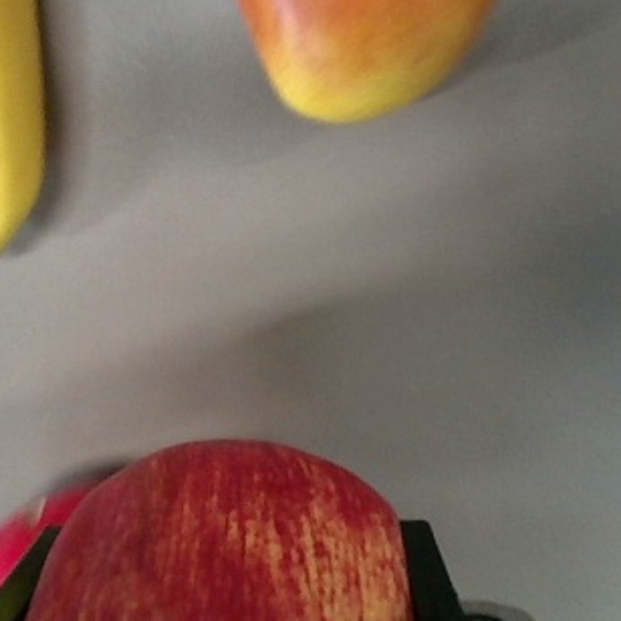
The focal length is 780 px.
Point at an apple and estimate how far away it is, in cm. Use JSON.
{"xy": [224, 591], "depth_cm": 10.9}
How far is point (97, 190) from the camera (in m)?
0.217
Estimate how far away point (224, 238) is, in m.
0.217
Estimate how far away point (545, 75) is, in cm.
18.7
